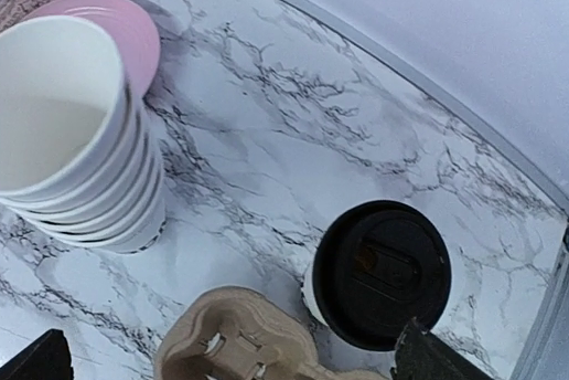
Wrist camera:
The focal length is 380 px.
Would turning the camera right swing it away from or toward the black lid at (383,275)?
toward
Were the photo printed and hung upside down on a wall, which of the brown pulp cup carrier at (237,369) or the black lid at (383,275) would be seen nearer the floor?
the black lid
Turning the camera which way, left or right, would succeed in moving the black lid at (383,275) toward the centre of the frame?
right
